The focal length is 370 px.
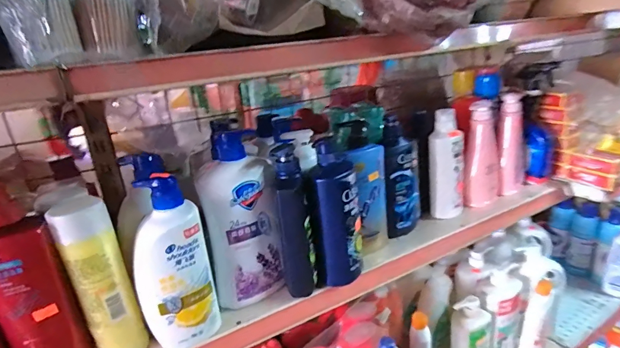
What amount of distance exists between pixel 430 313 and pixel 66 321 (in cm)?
77.9

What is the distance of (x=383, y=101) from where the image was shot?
1.011 meters

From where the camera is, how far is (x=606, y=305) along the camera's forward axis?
3.439ft

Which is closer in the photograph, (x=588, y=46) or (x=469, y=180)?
(x=469, y=180)

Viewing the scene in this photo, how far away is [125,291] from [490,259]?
0.884 metres

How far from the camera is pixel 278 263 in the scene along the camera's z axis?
1.836 ft

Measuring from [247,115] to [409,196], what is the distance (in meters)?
0.330

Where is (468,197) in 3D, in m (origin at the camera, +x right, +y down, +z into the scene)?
(0.330, 0.049, 0.767)

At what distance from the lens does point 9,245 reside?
15.09 inches

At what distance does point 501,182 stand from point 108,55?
76.0 cm

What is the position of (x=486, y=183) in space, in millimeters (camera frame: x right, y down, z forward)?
(369, 20, 769)

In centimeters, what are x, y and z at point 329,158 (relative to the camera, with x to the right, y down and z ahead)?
(2.9, -2.3, 53.8)

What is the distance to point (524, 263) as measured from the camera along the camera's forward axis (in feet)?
3.049

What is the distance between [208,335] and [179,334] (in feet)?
0.138

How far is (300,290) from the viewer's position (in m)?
0.552

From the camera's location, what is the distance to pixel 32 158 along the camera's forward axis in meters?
0.631

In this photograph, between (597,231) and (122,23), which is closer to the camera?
(122,23)

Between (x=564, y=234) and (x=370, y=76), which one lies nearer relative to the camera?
(x=370, y=76)

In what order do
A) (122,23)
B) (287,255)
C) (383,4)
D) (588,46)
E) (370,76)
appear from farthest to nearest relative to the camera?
(588,46), (370,76), (287,255), (383,4), (122,23)

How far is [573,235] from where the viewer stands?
1.162 metres

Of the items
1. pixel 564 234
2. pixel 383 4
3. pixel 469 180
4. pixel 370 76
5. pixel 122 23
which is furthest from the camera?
pixel 564 234

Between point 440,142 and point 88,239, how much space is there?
58.8 cm

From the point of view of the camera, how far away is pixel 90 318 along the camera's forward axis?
16.86 inches
